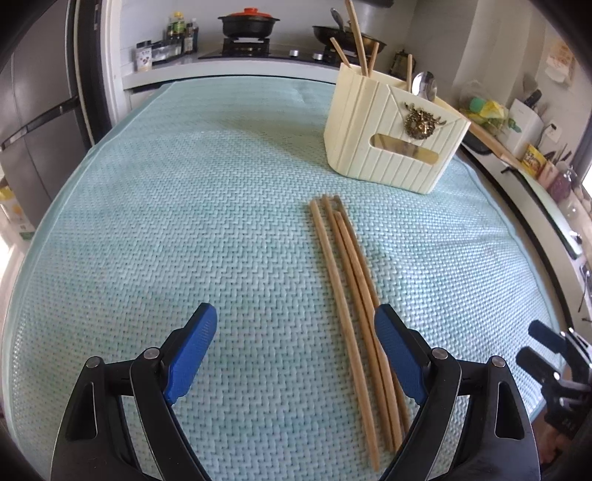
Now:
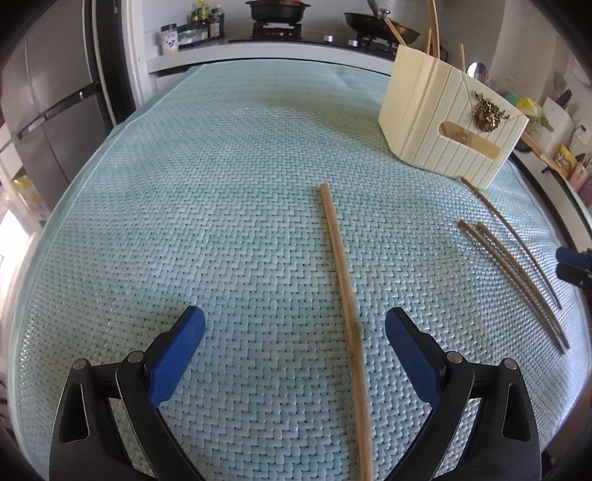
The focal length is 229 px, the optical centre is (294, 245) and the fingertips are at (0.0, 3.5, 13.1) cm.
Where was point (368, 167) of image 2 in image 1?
[303, 182]
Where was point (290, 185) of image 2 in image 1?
[229, 202]
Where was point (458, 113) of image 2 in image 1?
[388, 125]
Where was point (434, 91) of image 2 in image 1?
[363, 107]
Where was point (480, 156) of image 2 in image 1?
[418, 163]
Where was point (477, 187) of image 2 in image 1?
[417, 192]
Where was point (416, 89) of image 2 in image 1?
[347, 106]
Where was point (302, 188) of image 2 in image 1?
[239, 205]
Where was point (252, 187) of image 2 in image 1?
[198, 205]
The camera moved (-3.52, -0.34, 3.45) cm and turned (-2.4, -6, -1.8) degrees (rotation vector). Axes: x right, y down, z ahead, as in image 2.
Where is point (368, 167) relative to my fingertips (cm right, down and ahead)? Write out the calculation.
In image 1: (303, 182)
Lens distortion: too large to triangulate
Depth: about 20.5 cm
Right of the camera: about 7.2 cm
Down from the camera: about -7.5 cm
Offset = (right, down, depth) - fingertips = (7.2, -7.5, 20.5) - (0.0, 3.5, 13.1) = (7.2, -11.0, 7.4) cm
Between the fingers? no
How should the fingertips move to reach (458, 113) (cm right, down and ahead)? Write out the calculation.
In image 1: (388, 125)
Lens distortion: too large to triangulate
Depth: about 15.1 cm
Right of the camera: about 15.9 cm
Down from the camera: about -12.7 cm
Offset = (right, down, depth) - fingertips = (15.9, -12.7, 15.1) - (0.0, 3.5, 13.1) = (15.9, -16.2, 2.0) cm
Between the fingers? no
